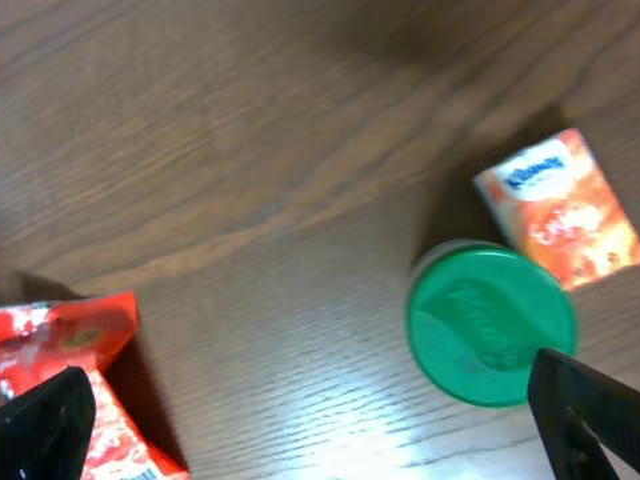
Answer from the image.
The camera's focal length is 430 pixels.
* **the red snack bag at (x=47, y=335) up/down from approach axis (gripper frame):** 11.4 cm down
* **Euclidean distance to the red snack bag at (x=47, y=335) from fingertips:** 27.0 cm
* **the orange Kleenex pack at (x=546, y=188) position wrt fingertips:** 12.1 cm right, 0.5 cm up, 13.4 cm forward
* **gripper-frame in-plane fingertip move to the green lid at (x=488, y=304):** 7.4 cm right, 2.3 cm down
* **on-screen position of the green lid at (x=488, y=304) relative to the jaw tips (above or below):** above
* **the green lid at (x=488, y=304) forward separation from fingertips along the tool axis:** 7.3 cm
